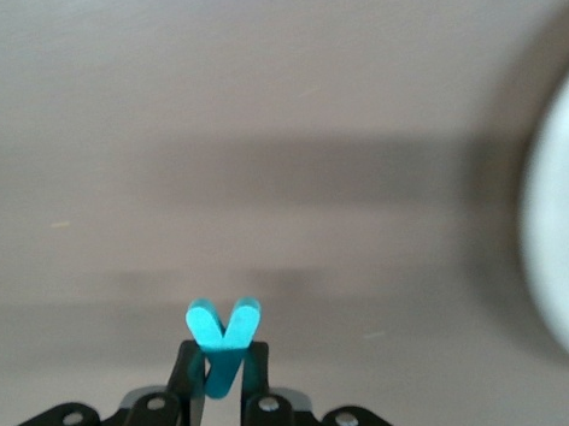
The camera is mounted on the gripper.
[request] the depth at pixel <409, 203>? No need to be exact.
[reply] Roughly 21 cm from the viewpoint.
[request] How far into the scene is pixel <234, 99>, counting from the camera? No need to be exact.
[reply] The depth is 19 cm.
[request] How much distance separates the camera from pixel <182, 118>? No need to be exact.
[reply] The depth is 19 cm.
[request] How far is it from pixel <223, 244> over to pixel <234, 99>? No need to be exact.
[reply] Approximately 6 cm.
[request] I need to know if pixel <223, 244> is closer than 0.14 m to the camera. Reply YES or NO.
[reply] NO
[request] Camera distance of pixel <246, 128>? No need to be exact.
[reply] Around 19 cm.
